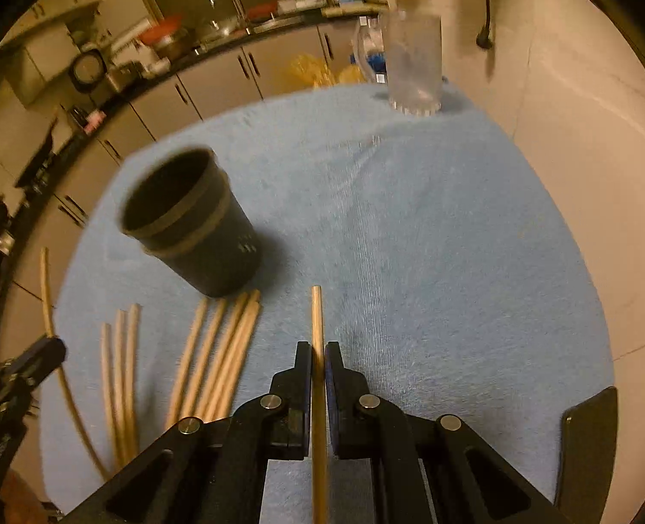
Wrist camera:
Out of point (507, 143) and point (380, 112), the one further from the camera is point (380, 112).
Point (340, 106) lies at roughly 348 mm from the camera.
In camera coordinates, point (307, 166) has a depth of 278 mm.
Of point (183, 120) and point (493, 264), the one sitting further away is point (183, 120).
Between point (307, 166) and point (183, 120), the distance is 1399 mm.
